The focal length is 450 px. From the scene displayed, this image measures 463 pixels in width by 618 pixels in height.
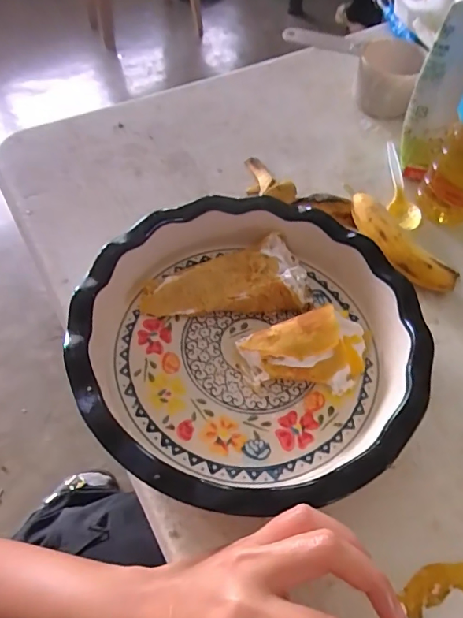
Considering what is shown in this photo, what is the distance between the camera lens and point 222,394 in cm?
33.9

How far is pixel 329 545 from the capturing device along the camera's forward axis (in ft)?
0.678

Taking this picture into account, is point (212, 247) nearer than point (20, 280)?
Yes

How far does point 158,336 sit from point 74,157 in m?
0.248

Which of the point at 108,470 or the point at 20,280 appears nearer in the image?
the point at 108,470

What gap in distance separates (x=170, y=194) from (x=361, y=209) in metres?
0.191

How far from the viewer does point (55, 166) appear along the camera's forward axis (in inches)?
18.63

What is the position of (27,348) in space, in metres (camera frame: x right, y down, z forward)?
(-0.521, 0.101, 1.152)

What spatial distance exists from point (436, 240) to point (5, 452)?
38.19 inches

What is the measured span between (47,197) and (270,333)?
0.886ft

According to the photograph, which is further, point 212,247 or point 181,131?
point 181,131

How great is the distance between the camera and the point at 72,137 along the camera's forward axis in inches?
19.95

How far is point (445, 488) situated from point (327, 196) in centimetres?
28.3

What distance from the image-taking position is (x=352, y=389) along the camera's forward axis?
13.49 inches

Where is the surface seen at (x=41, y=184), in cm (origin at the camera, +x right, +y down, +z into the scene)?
(-19.5, -12.8, 46.2)

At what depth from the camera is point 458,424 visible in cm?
34.0

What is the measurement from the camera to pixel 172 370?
347 mm

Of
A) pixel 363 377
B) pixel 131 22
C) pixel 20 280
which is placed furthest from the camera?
pixel 131 22

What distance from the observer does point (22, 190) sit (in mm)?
460

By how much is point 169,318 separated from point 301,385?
0.388 feet

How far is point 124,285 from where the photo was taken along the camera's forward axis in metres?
0.371

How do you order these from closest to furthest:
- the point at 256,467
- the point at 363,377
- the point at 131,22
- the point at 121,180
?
the point at 256,467, the point at 363,377, the point at 121,180, the point at 131,22

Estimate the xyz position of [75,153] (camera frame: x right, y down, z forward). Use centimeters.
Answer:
(-17.0, -16.9, 49.2)
